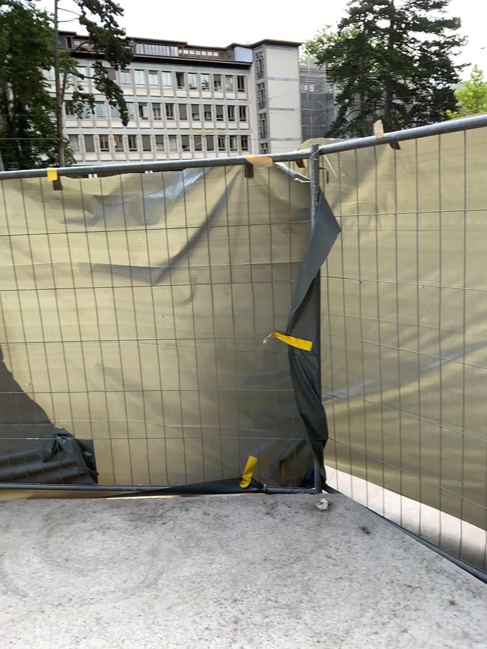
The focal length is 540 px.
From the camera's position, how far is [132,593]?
2.16 metres

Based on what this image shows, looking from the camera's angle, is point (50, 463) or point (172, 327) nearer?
point (172, 327)

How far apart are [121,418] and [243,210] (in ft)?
4.83

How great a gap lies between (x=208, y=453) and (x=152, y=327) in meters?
0.81

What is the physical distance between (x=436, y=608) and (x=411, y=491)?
42.4 inches

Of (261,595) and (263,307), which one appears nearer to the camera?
(261,595)

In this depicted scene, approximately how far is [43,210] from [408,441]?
2306 mm

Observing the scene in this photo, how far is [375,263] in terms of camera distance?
2.84 metres

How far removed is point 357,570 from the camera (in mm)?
2164

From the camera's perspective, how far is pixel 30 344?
3229 millimetres

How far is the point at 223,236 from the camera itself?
272 centimetres

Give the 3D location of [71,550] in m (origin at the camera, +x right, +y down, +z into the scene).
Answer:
(-0.80, 1.05, 2.49)

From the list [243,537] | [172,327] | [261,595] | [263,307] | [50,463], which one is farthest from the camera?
[50,463]

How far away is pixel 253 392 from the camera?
3.00 m

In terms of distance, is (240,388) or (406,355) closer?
(406,355)

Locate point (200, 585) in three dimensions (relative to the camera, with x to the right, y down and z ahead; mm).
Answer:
(-177, 1053, 2162)

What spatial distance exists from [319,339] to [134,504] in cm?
131

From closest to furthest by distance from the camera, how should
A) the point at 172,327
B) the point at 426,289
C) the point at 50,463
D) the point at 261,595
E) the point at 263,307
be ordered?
the point at 261,595
the point at 426,289
the point at 263,307
the point at 172,327
the point at 50,463

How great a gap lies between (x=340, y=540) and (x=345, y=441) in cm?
90

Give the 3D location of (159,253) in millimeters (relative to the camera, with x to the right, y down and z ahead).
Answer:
(-442, -361, 2822)

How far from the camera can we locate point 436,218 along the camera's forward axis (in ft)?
7.93

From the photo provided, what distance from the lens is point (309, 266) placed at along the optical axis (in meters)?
2.63

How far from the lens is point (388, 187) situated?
2.52m
